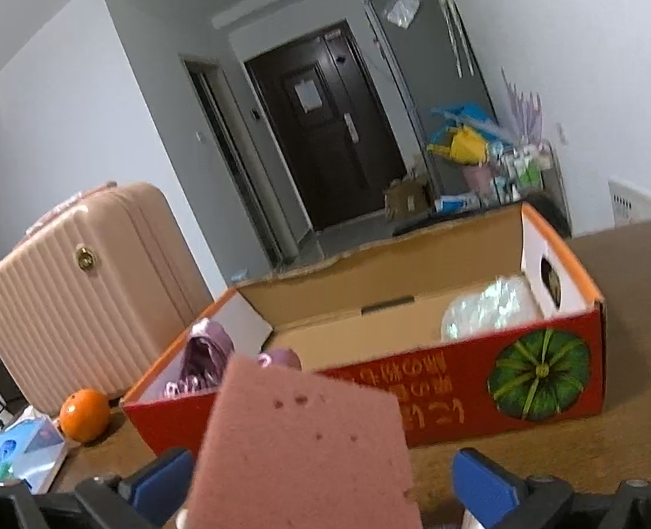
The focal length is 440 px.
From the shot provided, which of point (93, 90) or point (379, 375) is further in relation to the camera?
point (93, 90)

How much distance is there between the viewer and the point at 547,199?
99.3 centimetres

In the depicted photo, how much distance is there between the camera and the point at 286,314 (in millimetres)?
491

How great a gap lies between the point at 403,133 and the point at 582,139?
328.8 cm

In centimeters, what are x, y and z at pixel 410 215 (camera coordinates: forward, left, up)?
(409.0, -79.5, 48.1)

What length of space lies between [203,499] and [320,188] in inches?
188.12

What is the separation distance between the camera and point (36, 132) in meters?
2.623

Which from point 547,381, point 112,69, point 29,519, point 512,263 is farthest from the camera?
point 112,69

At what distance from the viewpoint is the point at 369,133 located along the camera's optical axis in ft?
14.839

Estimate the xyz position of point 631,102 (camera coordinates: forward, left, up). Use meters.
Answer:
(0.875, -0.771, 0.464)

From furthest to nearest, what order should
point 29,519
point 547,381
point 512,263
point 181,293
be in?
point 181,293
point 512,263
point 547,381
point 29,519

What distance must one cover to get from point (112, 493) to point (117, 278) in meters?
0.389

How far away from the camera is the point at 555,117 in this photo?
1524 mm

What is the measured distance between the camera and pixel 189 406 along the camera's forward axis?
26.8cm

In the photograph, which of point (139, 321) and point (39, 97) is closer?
point (139, 321)

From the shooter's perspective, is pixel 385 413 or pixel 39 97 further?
pixel 39 97

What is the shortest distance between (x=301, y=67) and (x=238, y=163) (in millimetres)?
1480

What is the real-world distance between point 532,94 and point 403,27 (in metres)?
1.205

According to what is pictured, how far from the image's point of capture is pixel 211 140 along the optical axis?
3298mm

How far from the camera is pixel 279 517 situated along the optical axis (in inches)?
3.69

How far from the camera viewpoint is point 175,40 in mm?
3144

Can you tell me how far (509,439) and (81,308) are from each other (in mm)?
443

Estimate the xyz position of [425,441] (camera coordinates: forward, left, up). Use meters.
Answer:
(0.238, -0.059, -0.102)
